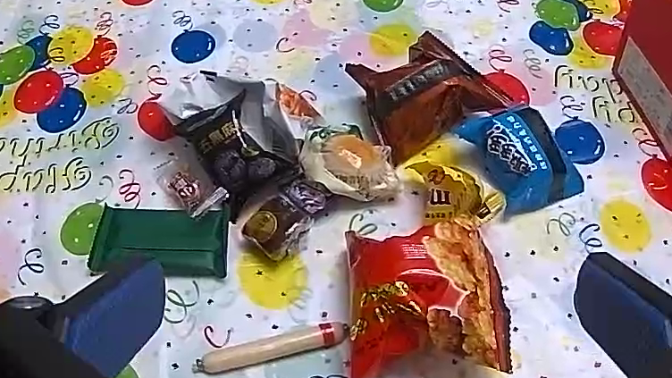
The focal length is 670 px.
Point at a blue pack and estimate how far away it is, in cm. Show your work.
Pixel: (516, 162)
Endpoints: (492, 112), (548, 205)
Apparent span = sqrt((548 - 492)^2 + (205 - 112)^2) = 109 px
True span ≈ 7.4 cm
Depth = focal length * true span / apparent span = 670 * 7.4 / 109 = 45.5 cm
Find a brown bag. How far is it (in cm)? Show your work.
Pixel: (424, 91)
Endpoints: (368, 117), (467, 64)
Apparent span = sqrt((467 - 368)^2 + (117 - 64)^2) = 112 px
True span ≈ 8.1 cm
Depth = focal length * true span / apparent span = 670 * 8.1 / 112 = 48.5 cm
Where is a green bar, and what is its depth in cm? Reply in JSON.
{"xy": [161, 239], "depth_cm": 40.2}
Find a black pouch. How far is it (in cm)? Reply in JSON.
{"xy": [231, 145], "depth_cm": 42.3}
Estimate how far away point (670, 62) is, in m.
0.463
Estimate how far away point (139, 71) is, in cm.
53.3
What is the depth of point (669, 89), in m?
0.470
